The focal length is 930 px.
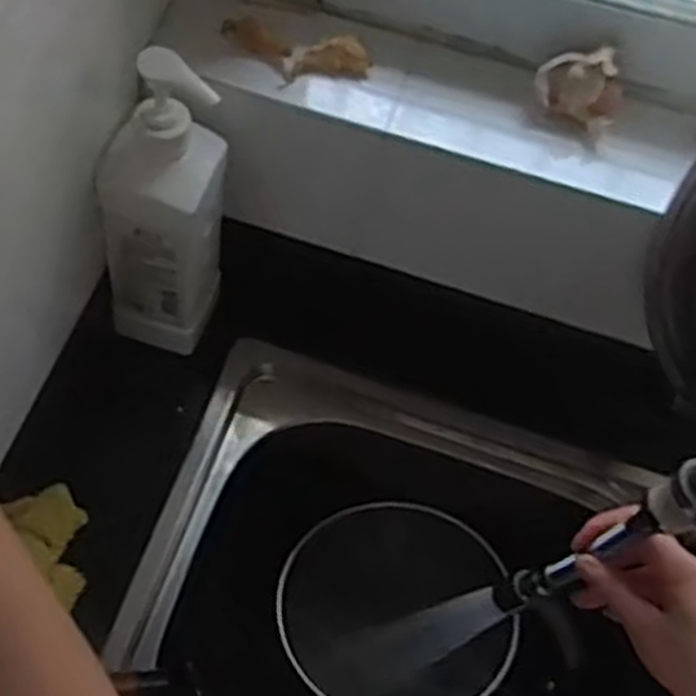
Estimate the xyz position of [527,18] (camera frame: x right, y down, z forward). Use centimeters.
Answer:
(11.9, -22.5, 69.5)

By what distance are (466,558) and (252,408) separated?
25.5 centimetres

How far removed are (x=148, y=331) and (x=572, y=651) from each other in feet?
1.60

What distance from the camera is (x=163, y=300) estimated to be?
29.47 inches

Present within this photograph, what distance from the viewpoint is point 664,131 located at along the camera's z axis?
0.71 metres

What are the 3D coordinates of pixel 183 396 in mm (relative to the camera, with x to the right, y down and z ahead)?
(-146, 43, 810)

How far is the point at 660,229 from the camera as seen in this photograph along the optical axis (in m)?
0.68

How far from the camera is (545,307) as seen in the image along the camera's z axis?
2.535 ft

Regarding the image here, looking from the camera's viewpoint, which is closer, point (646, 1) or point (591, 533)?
point (591, 533)

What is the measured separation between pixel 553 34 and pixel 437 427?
32.8cm

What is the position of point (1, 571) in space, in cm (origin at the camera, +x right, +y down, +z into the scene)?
(-15.6, 10.1, 39.7)

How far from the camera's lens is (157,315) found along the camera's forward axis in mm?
765

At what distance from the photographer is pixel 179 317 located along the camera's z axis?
76.2 centimetres

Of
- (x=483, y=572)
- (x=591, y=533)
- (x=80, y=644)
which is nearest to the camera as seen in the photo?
(x=80, y=644)

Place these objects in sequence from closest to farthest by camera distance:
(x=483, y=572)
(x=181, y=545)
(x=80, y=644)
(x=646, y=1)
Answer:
(x=80, y=644), (x=646, y=1), (x=181, y=545), (x=483, y=572)

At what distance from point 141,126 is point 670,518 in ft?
1.34

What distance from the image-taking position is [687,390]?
28.81 inches

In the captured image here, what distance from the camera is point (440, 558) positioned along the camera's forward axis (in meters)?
0.90

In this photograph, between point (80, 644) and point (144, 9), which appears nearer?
point (80, 644)

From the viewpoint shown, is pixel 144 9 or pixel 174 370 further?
pixel 174 370

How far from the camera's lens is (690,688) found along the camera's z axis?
1.709 feet

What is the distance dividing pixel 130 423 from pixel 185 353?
0.260ft

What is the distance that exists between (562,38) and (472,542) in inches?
17.65
